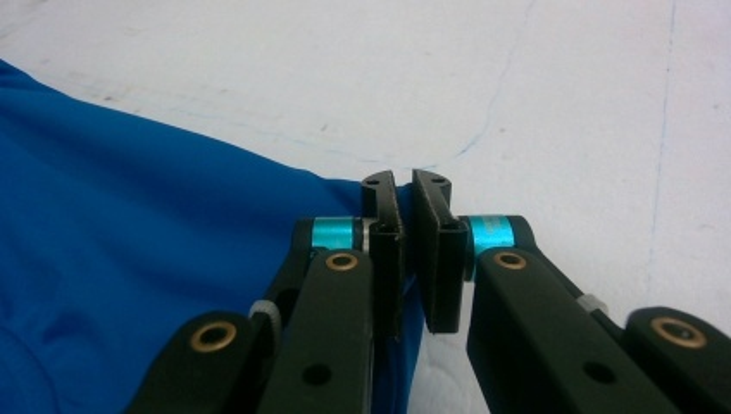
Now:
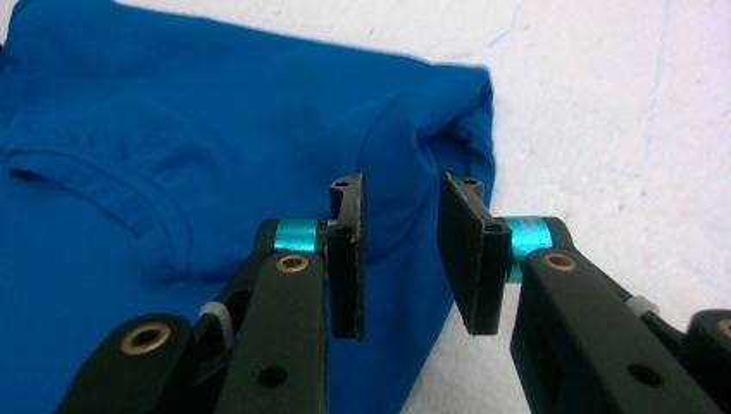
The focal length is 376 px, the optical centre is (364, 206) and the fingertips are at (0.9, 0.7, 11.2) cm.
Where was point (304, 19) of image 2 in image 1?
[250, 104]
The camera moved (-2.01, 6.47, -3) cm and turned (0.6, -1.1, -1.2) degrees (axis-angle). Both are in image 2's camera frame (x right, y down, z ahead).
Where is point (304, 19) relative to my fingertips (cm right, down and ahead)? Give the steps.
Match in image 1: (250, 104)
Lens distortion: small
With the camera's turn undone = (250, 104) rotated by (-0.6, 1.1, 1.2) degrees = (260, 107)
Shift in y = 107 − 19 = 88 px
Pixels from centre = 107 − 206 = -99 px
Depth = (focal length × move down − pixels from centre × move ahead) ÷ shift = (376 × 6.47 − (-99) × (-3)) ÷ 88 = (2432.72 − 297) ÷ 88 = 2135.72 ÷ 88 = 24.3 cm
Right of the camera = (x − centre x) × depth ÷ focal length = (304 − 364) × 24.3 ÷ 376 = -3.9 cm
Down from the camera = (y − centre y) × depth ÷ focal length = (19 − 206) × 24.3 ÷ 376 = -12.1 cm
From the fingertips = (right, down, depth) − fingertips = (-3.9, -12.1, 24.3) − (0.9, 0.7, 11.2) = (-4.8, -12.8, 13.1) cm
Between the fingers? no
